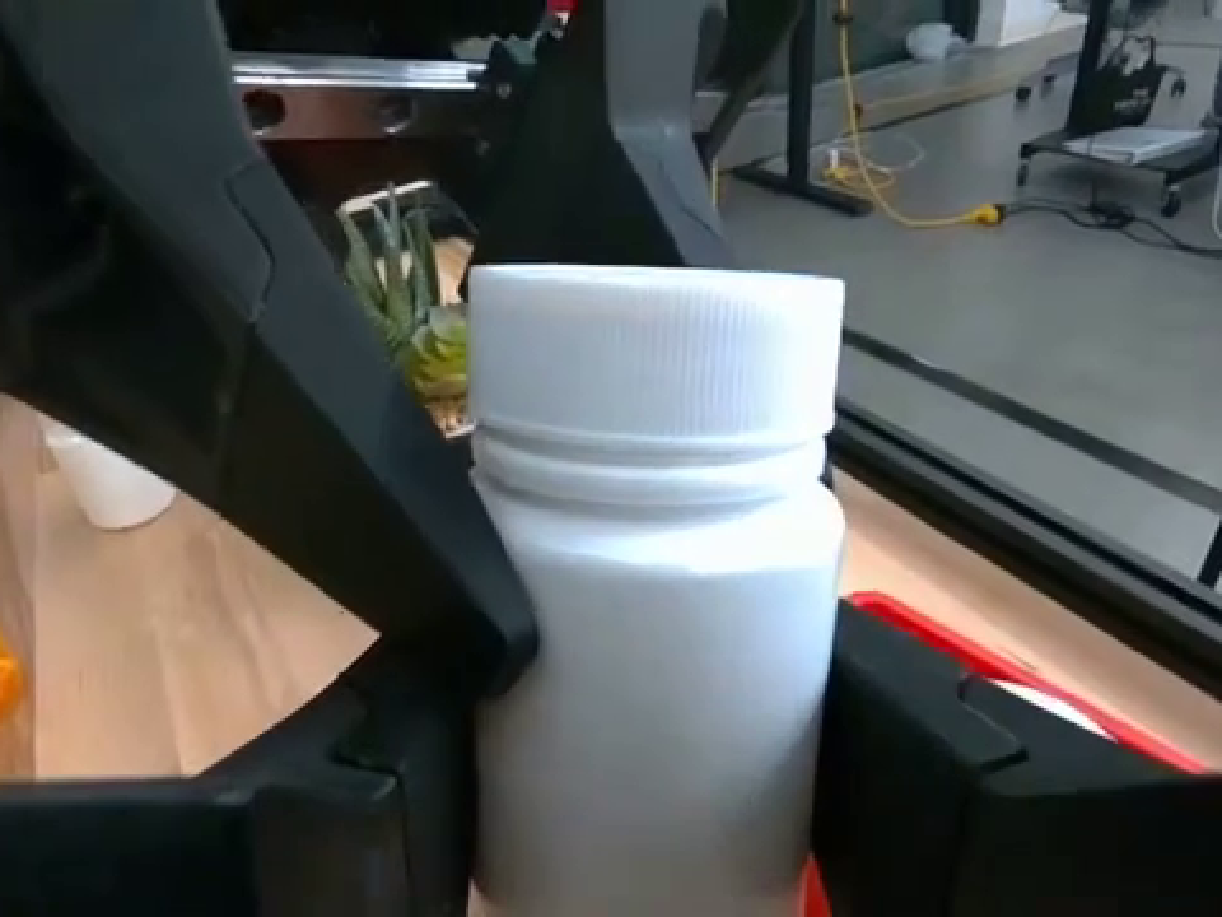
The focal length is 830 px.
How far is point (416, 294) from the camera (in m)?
0.338
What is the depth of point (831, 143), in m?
3.398
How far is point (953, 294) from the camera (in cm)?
236.0
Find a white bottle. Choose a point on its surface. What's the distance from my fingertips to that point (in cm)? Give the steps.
Where the fingertips would meet: pixel (644, 598), depth ≈ 10.9 cm
White bottle: pixel (653, 370), depth ≈ 6.6 cm
Ahead = object depth - fingertip depth = 6.6 - 10.9 = -4.3 cm
Right of the fingertips ≈ -0.3 cm
Down from the fingertips ≈ -2.5 cm
Total distance = √(ahead² + right² + down²) = √((-4.3)² + (-0.3)² + (-2.5)²) = 5.0 cm
